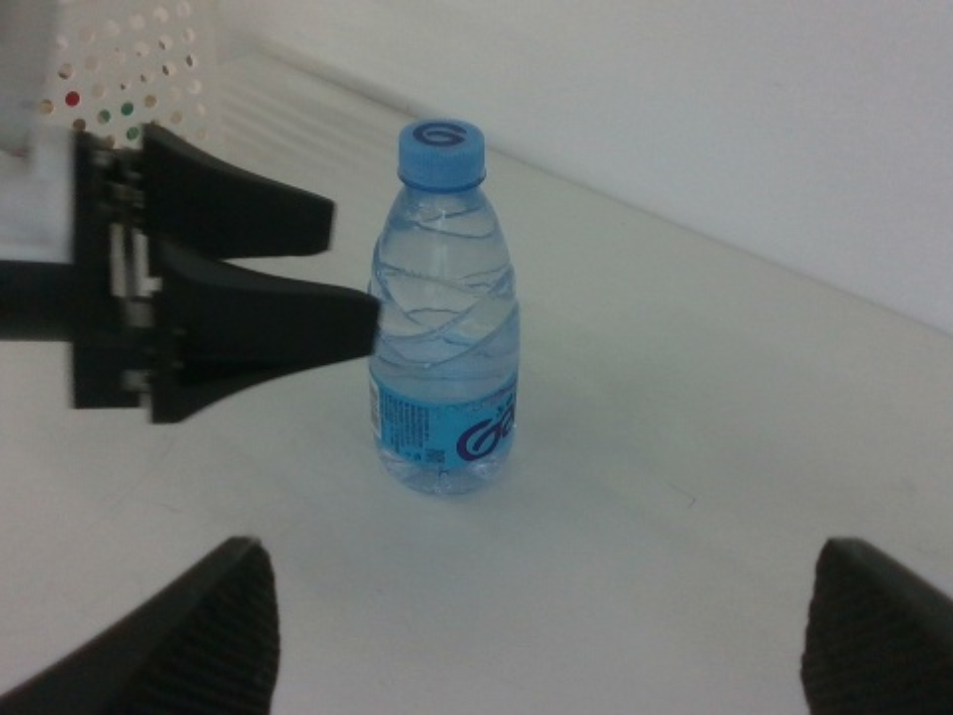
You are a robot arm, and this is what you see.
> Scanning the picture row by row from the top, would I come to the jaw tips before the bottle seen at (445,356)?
no
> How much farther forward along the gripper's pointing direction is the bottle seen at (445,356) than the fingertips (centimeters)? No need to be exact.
23
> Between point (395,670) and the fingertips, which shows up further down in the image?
point (395,670)
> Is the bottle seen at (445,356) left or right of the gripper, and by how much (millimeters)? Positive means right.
-29
